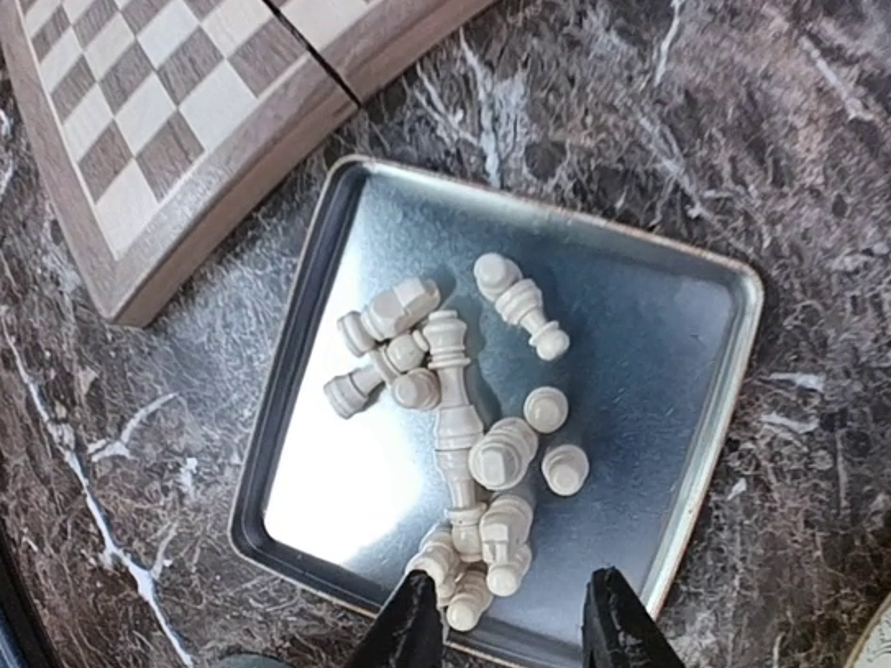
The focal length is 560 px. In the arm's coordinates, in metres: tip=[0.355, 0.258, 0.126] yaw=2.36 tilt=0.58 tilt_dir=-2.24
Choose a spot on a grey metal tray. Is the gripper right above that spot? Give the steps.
Grey metal tray: pixel (340, 498)
Going straight down, the gripper lands at: (534, 490)
Gap right in the picture ~ -0.076 m
Gap up in the picture ~ -0.006 m
Picture right, in the arm's axes = (cos(yaw), sin(yaw)) = (cos(2.36), sin(2.36)) = (-0.710, 0.704)
Picture up, in the arm's axes = (-sin(yaw), cos(yaw)) = (-0.704, -0.710)
Move = gap right * picture right + gap up * picture up = -0.076 * (-0.710, 0.704) + (-0.006) * (-0.704, -0.710) = (0.058, -0.049) m
Target = tip + move = (0.355, 0.258) + (0.058, -0.049) = (0.413, 0.209) m
Distance to move = sqrt(0.058**2 + (-0.049)**2) = 0.076 m
Lined up (within 0.02 m)? 0.076 >= 0.02, so no
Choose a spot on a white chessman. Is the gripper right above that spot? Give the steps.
White chessman: pixel (399, 307)
Going straight down, the gripper lands at: (534, 490)
Gap right in the picture ~ -0.046 m
Gap up in the picture ~ 0.067 m
Picture right, in the arm's axes = (cos(yaw), sin(yaw)) = (cos(2.36), sin(2.36)) = (-0.710, 0.704)
Picture up, in the arm's axes = (-sin(yaw), cos(yaw)) = (-0.704, -0.710)
Move = gap right * picture right + gap up * picture up = -0.046 * (-0.710, 0.704) + 0.067 * (-0.704, -0.710) = (-0.015, -0.080) m
Target = tip + move = (0.355, 0.258) + (-0.015, -0.080) = (0.340, 0.178) m
Distance to move = sqrt((-0.015)**2 + (-0.080)**2) = 0.081 m
Lined up (within 0.02 m)? 0.081 >= 0.02, so no
